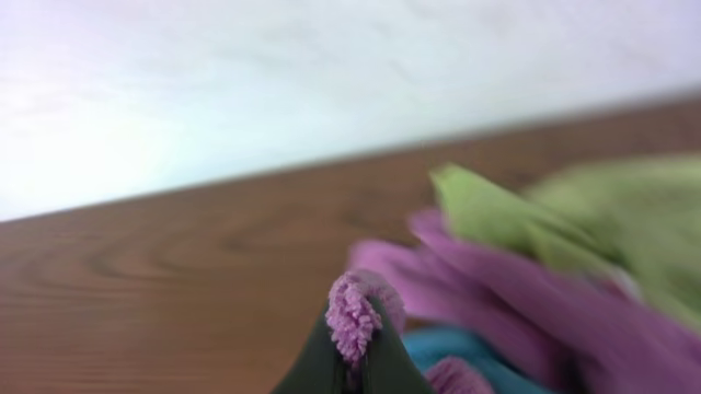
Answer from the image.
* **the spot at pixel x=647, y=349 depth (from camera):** 17.9 cm
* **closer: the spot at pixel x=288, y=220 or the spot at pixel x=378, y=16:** The spot at pixel x=378, y=16
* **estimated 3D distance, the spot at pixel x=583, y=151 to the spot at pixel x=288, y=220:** 30.6 cm
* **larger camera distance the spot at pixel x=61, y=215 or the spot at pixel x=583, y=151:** The spot at pixel x=61, y=215
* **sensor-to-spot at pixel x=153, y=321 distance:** 36.4 cm
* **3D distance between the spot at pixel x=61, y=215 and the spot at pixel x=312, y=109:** 45.8 cm
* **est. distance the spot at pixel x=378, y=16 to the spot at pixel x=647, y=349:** 30.8 cm
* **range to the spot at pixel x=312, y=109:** 40.1 cm
